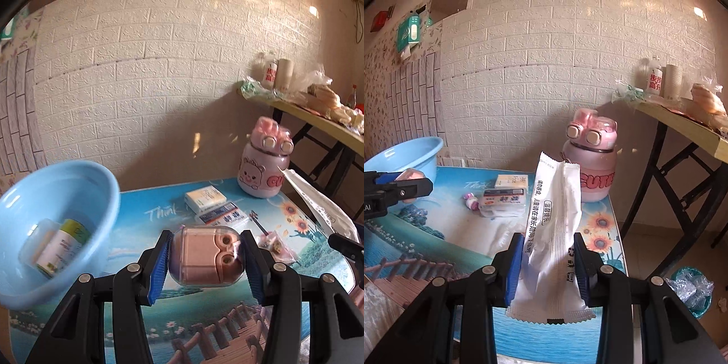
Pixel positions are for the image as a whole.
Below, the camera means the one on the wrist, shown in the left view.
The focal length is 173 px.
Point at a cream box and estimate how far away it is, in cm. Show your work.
Position in the image: (206, 198)
Endpoints: (187, 204), (220, 192)
Apparent span = sqrt((220 - 187)^2 + (204 - 192)^2) = 35 px
Physical span: about 6.6 cm
Depth = focal length * physical span / apparent span = 173 * 6.6 / 35 = 32.6 cm
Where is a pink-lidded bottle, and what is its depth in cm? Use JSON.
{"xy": [263, 165], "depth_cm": 31.2}
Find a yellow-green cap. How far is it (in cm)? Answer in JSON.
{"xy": [75, 230], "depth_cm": 17.9}
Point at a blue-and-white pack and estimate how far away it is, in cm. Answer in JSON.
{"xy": [224, 217], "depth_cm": 26.7}
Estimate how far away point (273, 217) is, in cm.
31.5
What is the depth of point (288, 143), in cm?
28.1
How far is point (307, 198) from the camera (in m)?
0.188
